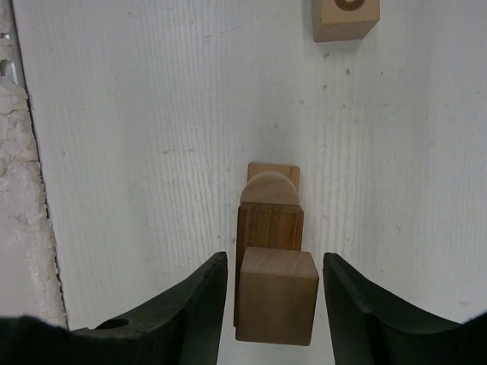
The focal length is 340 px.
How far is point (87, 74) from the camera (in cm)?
19.0
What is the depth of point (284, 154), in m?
0.202
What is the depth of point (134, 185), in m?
0.202
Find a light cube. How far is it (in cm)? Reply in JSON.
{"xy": [276, 294], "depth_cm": 12.7}
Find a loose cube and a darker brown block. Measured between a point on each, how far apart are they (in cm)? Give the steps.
Loose cube: pixel (345, 17), depth ≈ 16.3 cm
Darker brown block: pixel (270, 224), depth ≈ 15.2 cm
Gap across the image ≈ 10.7 cm
Depth gap = 16.3 - 15.2 = 1.1 cm
Distance = sqrt(gap across the image^2 + depth gap^2) = sqrt(10.7^2 + 1.1^2) = 10.8 cm
